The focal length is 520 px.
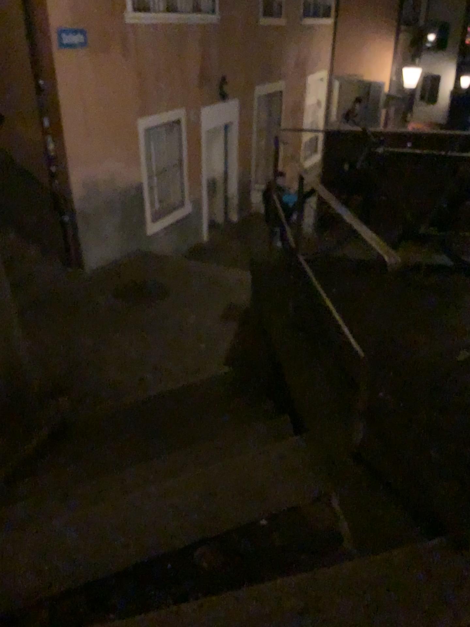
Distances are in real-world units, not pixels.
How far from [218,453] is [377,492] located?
794mm

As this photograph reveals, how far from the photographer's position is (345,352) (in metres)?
2.77

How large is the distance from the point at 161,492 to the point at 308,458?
0.61 m

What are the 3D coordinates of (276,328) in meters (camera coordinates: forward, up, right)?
(3.08, -0.13, 0.25)

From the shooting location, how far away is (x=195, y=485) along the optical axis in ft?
6.70

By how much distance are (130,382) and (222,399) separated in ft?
4.80

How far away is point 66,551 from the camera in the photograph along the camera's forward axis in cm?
173

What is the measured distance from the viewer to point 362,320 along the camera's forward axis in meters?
3.12

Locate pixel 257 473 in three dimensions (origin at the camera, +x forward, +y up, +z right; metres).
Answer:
(2.07, -0.65, 0.09)

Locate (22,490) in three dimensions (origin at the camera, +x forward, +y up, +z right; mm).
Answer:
(2346, -821, -950)

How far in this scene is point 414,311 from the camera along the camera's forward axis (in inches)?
126

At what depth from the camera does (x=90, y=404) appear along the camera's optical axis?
430 centimetres

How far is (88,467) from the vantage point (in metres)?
2.52

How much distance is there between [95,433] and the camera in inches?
130

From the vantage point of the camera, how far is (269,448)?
2309 mm

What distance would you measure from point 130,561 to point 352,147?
118 inches
